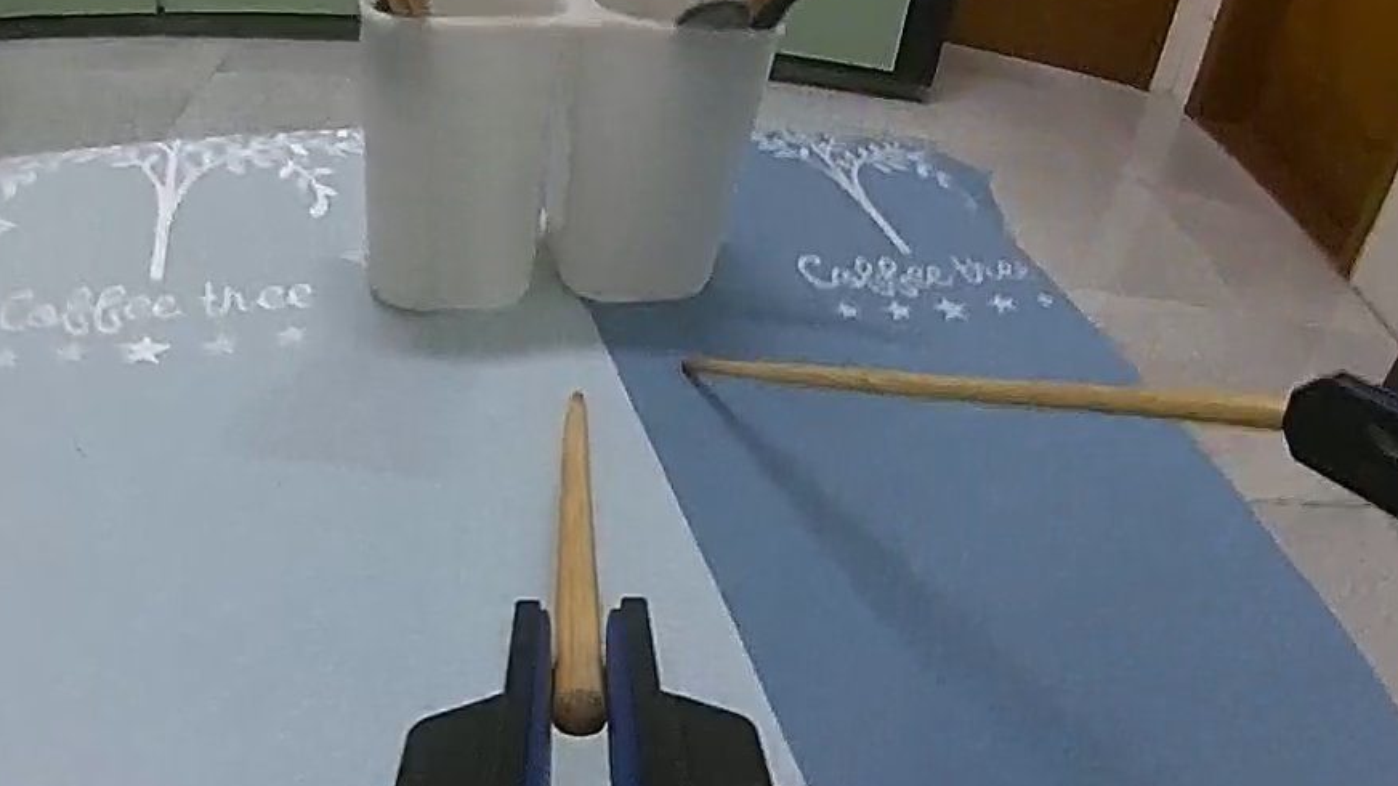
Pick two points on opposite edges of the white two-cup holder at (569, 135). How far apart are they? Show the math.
Real span ≈ 14.3 cm
Opposite edges: (361, 122), (741, 159)
Apparent span = √((741 − 361)² + (159 − 122)²) = 382 px
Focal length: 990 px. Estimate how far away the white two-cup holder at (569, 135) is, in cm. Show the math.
Depth = focal length × real span ÷ apparent span = 990 × 14.3 ÷ 382 = 37.1 cm
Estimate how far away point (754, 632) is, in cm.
27.8
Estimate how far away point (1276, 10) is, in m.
2.122
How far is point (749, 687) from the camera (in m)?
0.262
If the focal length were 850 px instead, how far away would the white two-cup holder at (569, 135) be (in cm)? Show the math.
Depth = focal length × real span ÷ apparent span = 850 × 14.3 ÷ 382 = 31.8 cm
